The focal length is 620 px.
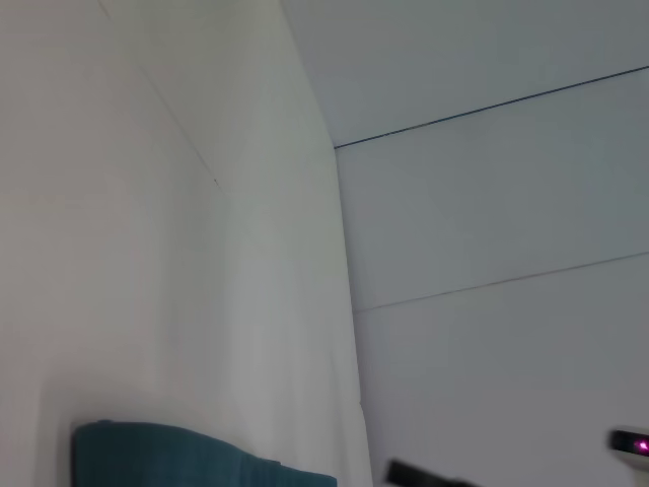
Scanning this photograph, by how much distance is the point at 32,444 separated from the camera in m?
0.244

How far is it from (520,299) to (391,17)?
52.0cm

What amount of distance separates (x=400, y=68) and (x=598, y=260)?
1.572ft

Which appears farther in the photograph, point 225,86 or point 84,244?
point 225,86

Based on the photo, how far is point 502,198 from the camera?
112.0 centimetres

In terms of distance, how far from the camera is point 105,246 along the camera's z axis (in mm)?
330

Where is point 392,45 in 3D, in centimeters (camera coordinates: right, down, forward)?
(13.2, -35.7, 109.3)

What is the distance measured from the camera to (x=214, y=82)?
59.0 centimetres

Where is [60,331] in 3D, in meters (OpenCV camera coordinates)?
(-0.114, 0.037, 0.277)

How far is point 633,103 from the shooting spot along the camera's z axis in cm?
113.1

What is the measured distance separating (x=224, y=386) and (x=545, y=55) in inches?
36.95

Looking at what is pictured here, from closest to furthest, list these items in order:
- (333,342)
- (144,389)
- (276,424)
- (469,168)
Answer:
(144,389) → (276,424) → (333,342) → (469,168)

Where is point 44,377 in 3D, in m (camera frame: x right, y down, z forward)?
(-0.114, 0.054, 0.260)

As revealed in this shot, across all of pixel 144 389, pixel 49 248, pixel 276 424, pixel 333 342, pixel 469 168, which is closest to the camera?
pixel 49 248

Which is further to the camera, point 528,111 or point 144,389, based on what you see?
point 528,111

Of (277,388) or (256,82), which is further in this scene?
(256,82)

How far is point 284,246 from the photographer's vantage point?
28.09 inches

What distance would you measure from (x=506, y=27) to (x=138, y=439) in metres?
1.007

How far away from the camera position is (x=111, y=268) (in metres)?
0.331

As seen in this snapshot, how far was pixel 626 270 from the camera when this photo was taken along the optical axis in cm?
99.5

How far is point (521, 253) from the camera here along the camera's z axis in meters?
1.061

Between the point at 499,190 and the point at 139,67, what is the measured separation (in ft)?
2.742

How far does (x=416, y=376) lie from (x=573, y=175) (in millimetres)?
456
